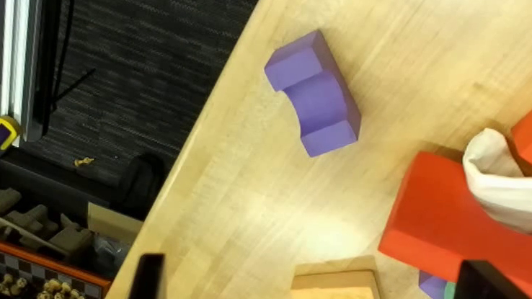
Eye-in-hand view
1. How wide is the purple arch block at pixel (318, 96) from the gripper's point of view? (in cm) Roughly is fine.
Just about 4 centimetres.
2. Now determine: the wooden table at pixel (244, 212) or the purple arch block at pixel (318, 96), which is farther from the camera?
the wooden table
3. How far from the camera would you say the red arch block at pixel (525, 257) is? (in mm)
I'd estimate 349 millimetres.
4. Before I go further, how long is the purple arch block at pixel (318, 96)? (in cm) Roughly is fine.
It comes to about 8 centimetres.
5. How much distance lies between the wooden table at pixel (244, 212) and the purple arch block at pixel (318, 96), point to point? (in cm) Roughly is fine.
The distance is about 14 centimetres.
